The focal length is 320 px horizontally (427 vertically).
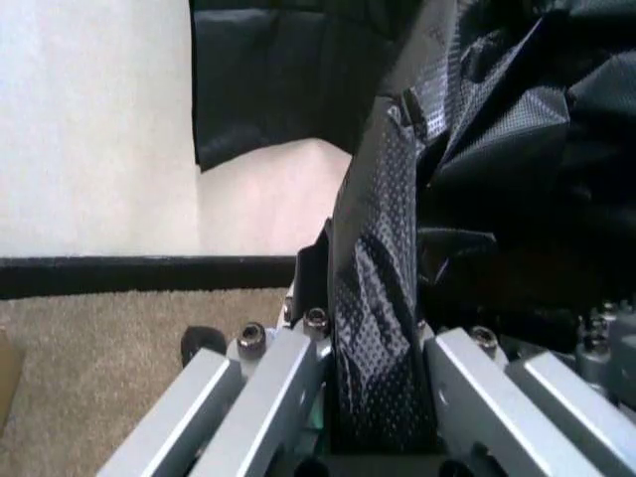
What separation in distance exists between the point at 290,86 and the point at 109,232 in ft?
0.886

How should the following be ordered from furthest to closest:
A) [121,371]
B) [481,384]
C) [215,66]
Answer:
[121,371]
[215,66]
[481,384]

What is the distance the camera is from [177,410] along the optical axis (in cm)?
6.8

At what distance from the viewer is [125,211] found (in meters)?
0.398

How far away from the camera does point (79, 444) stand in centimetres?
34.8

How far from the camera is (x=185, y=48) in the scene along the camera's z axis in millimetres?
321

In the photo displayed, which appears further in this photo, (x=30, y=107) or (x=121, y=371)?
(x=121, y=371)

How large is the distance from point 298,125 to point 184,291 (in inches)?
10.42

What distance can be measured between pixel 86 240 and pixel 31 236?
0.054 meters

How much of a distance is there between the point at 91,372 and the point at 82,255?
11.3 cm

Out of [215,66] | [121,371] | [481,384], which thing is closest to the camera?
[481,384]

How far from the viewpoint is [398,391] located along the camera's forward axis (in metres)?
0.083

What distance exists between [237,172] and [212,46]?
15.3 cm

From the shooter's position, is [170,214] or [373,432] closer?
[373,432]

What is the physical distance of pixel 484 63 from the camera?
0.369 ft

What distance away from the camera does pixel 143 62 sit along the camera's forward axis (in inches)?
12.35

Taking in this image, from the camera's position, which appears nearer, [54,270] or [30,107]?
[30,107]

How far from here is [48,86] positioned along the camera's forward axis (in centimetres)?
30.1

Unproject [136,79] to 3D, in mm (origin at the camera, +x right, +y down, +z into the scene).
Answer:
(-179, -120, 319)

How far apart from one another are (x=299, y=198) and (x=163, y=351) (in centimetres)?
24.4

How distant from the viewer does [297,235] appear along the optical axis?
1.652 feet

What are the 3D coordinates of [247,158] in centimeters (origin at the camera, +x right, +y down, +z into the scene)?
(-8.6, -7.7, 41.0)

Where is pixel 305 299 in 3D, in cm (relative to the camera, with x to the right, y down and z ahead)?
(-0.3, 1.5, 11.0)
